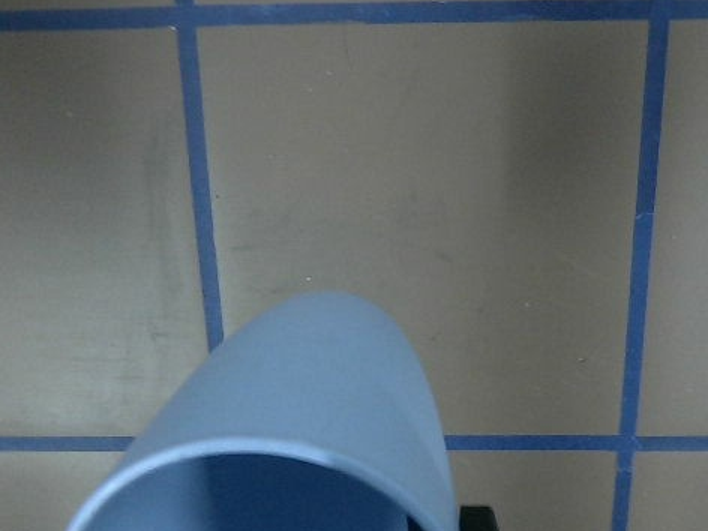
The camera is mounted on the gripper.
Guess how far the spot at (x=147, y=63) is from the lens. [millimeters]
About 368 mm.

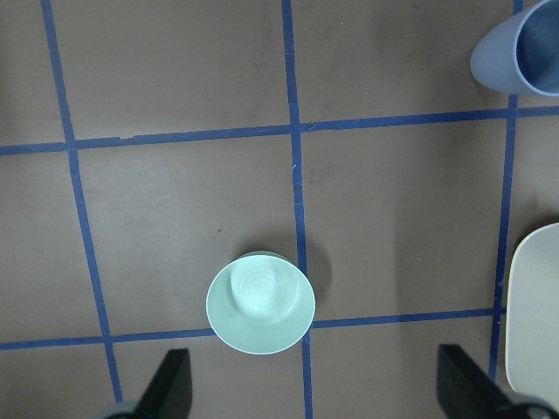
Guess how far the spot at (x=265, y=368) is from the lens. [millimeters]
About 514 mm.

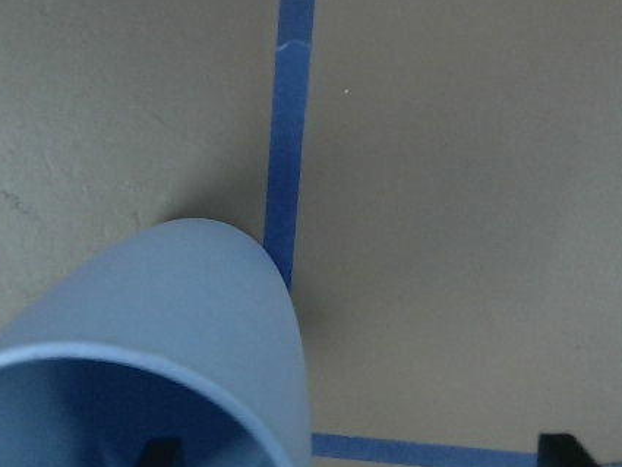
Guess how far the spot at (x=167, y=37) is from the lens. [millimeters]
About 194 mm.

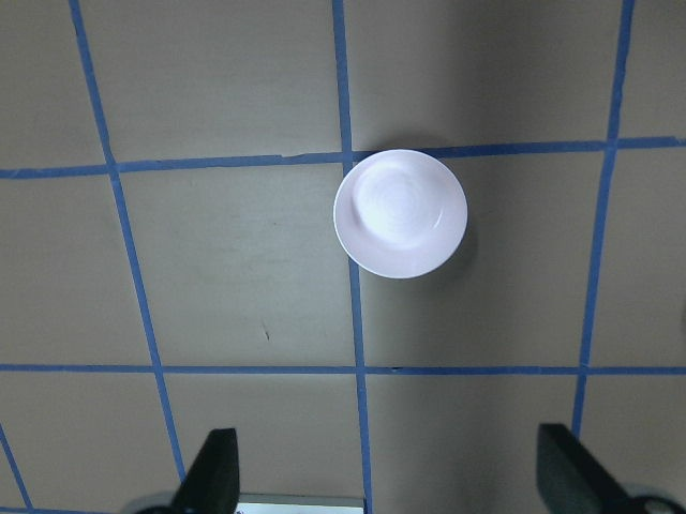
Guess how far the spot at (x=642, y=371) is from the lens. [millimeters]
About 526 mm.

